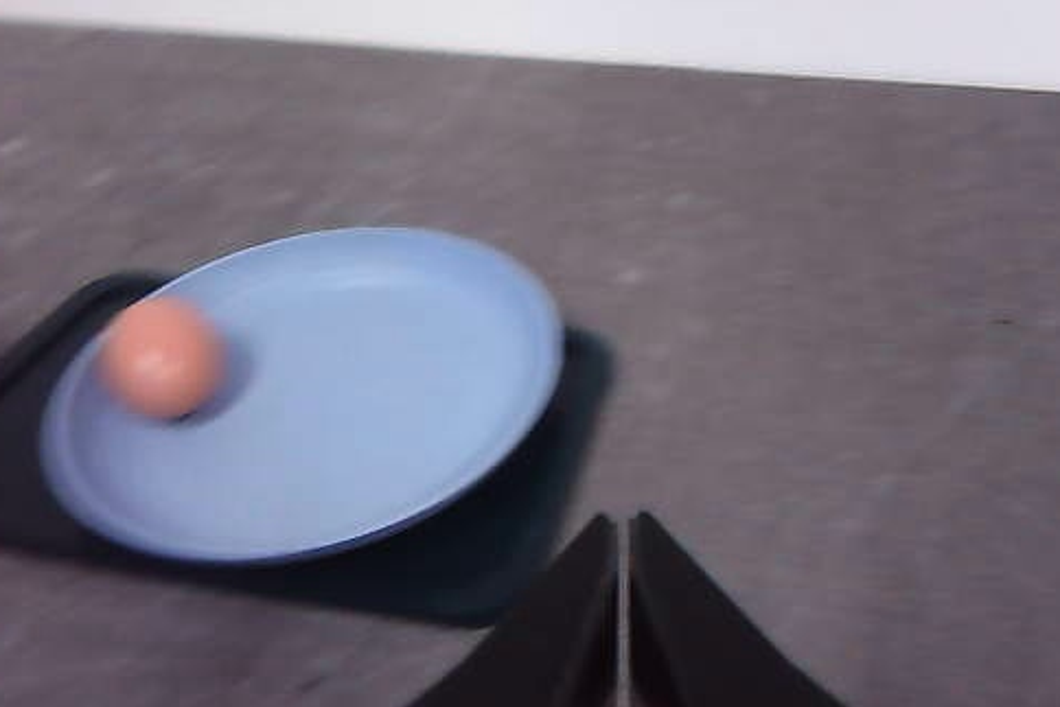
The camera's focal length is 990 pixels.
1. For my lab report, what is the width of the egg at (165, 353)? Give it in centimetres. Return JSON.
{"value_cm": 5.1}
